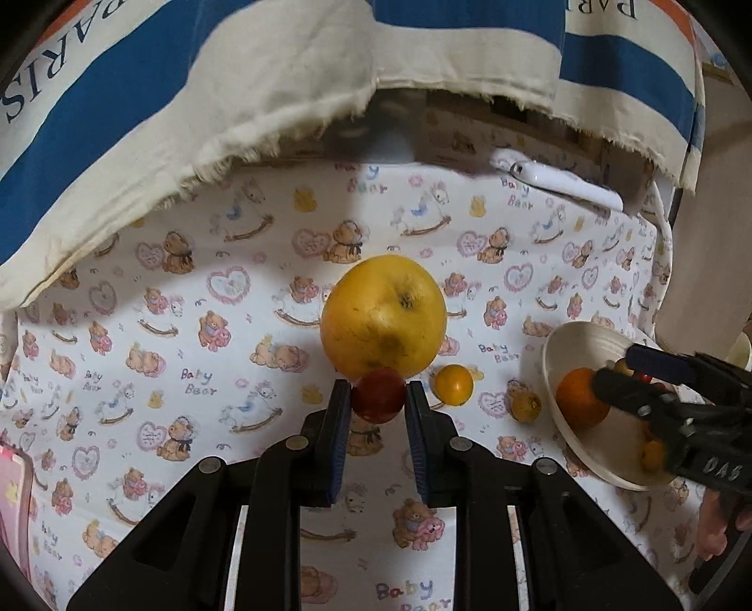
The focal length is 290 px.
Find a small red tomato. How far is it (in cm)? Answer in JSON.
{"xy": [379, 391], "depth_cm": 11.7}
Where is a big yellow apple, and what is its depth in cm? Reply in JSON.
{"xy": [385, 315], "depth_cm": 16.7}
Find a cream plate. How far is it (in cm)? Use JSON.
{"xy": [581, 351], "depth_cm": 24.0}
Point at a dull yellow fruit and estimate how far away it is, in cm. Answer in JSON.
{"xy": [526, 403], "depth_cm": 18.3}
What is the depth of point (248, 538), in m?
0.04
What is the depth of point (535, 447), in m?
0.17
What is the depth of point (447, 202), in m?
0.20
